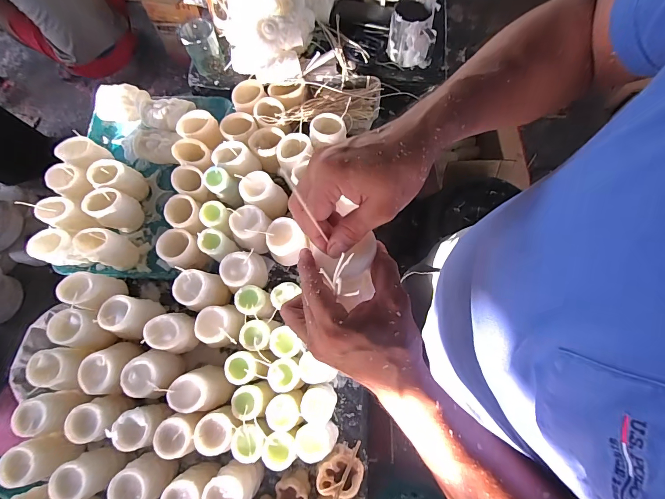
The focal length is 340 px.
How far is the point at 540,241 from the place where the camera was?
0.823 ft

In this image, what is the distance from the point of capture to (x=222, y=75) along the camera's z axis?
2.549 ft

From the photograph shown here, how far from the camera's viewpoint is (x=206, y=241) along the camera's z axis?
0.615 m

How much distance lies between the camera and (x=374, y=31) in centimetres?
78.1

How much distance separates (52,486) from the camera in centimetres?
49.9

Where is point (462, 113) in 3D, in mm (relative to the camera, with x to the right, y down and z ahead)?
(109, -114, 283)

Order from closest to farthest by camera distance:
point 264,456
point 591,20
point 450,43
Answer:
point 591,20 → point 264,456 → point 450,43

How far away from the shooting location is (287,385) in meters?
0.535

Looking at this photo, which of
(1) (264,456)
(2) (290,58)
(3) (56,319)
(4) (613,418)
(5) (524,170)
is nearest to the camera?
(4) (613,418)

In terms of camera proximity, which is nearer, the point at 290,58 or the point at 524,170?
the point at 290,58

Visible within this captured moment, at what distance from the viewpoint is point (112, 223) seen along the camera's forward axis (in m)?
0.684

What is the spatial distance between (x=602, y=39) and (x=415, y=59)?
499 millimetres

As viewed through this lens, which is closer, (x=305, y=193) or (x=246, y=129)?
(x=305, y=193)

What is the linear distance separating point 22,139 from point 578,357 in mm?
2125

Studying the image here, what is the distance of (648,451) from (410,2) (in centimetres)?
79.9

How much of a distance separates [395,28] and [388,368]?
699 mm

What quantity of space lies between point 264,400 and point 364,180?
433mm

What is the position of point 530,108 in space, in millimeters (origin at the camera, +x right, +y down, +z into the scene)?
(201, -143, 342)

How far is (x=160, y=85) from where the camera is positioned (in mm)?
1669

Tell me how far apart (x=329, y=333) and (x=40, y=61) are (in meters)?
2.419

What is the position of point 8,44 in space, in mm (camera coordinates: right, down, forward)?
(-1746, -1105, 1810)

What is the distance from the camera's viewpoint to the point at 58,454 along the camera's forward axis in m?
0.551

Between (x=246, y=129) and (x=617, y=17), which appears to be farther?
(x=246, y=129)
